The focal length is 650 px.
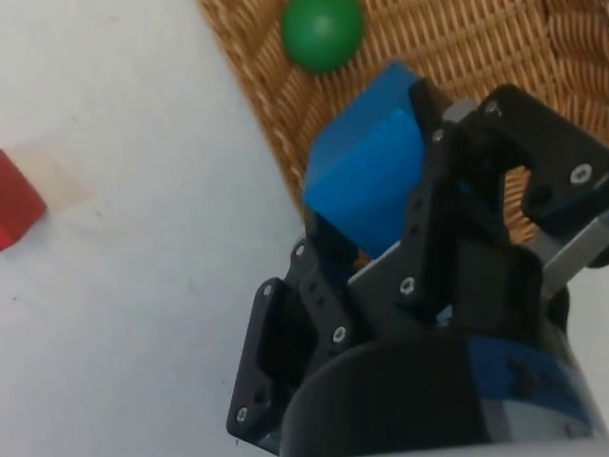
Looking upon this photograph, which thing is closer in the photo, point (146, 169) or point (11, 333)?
point (146, 169)

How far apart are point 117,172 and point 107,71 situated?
0.228 feet

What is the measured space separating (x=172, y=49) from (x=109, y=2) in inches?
1.66

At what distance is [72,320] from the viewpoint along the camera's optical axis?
512mm

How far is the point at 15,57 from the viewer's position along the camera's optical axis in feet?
1.31

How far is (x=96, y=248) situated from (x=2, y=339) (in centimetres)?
13.3

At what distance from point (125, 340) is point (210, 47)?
0.828 feet

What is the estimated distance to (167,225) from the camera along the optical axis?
457 millimetres

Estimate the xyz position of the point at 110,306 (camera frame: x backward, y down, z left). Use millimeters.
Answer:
(-502, 60, 149)

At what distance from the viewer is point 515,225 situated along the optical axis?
0.38 metres

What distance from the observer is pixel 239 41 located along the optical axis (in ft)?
1.04

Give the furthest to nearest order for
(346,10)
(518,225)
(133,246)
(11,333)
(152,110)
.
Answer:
1. (11,333)
2. (133,246)
3. (152,110)
4. (518,225)
5. (346,10)

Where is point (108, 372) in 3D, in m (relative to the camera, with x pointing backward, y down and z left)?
(-0.541, 0.120, 0.163)

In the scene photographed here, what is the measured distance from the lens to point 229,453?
0.59 m

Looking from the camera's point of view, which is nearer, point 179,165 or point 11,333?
point 179,165

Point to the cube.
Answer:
(370, 173)

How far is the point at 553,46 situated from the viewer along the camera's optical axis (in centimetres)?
36.3

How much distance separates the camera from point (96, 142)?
0.43 metres
